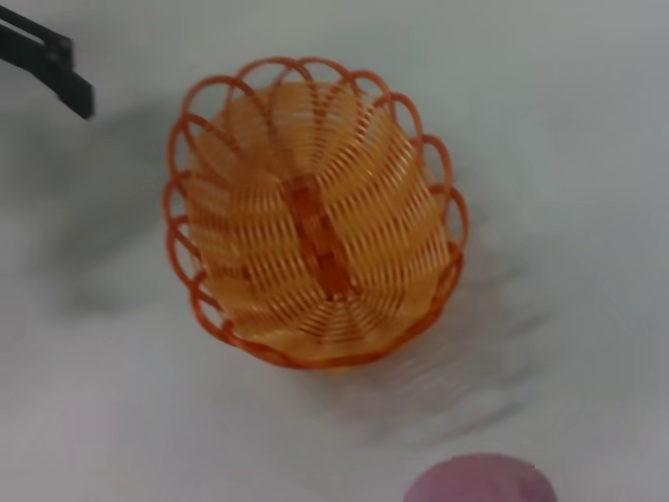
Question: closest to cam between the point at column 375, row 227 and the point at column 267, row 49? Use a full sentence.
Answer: Comparing the point at column 375, row 227 with the point at column 267, row 49, the nearer to the camera is the point at column 375, row 227.

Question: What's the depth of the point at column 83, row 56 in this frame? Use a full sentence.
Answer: The camera sees the point at column 83, row 56 at a depth of 42.4 centimeters.

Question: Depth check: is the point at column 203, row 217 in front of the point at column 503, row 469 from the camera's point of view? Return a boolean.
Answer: false

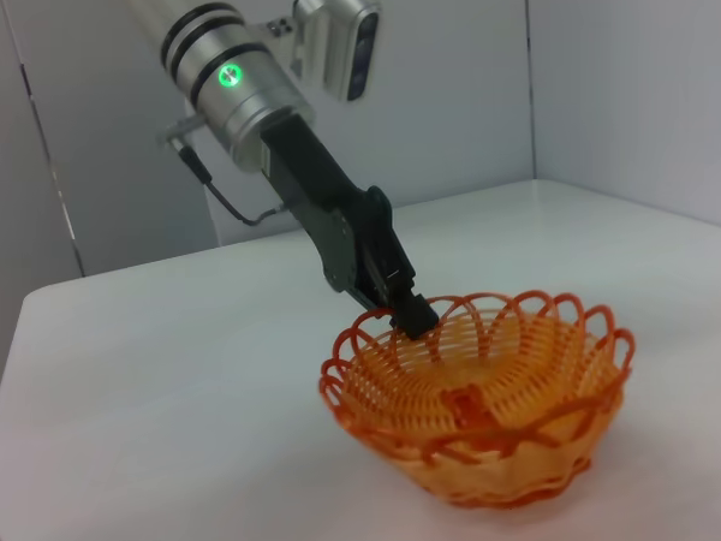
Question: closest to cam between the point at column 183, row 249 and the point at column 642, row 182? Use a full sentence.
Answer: Comparing the point at column 183, row 249 with the point at column 642, row 182, the nearer to the camera is the point at column 642, row 182.

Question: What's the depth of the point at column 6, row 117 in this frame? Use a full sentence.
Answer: The camera sees the point at column 6, row 117 at a depth of 101.2 centimeters.

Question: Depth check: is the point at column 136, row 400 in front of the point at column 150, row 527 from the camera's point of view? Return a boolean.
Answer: false

